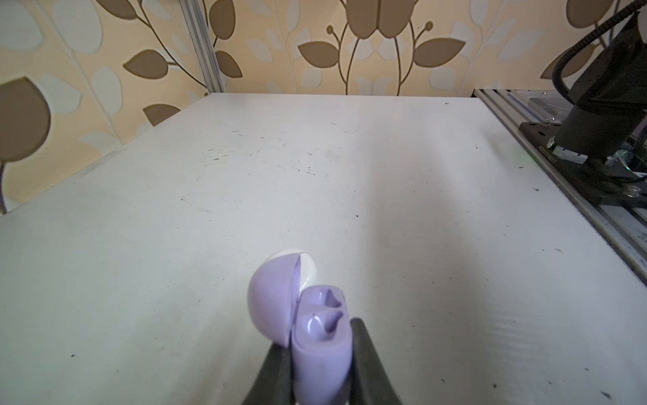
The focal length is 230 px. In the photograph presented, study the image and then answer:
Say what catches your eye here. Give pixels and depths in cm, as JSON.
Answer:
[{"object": "open charging case", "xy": [324, 353], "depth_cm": 6.6}]

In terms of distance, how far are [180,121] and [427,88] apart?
2.004 feet

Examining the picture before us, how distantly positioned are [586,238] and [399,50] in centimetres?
51.4

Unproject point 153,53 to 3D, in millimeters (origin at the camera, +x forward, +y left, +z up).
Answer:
(511, 385, 313)

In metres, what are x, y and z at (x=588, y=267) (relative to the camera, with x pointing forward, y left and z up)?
(0.204, -0.240, -0.056)

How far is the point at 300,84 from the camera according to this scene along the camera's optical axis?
2.161 feet

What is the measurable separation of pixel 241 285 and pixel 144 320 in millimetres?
80

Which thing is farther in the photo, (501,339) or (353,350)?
(501,339)

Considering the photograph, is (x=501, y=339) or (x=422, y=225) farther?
(x=422, y=225)

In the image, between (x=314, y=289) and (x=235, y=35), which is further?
(x=235, y=35)

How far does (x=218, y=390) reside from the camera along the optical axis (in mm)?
153

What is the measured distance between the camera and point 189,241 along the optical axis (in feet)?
0.82

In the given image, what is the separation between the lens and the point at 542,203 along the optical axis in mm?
266

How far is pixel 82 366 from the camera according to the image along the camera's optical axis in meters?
0.17

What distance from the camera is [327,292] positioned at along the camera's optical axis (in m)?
0.09

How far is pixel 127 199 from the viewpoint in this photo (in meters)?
0.31

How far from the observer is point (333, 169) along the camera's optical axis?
337 millimetres

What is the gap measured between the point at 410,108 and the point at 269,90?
0.43 m
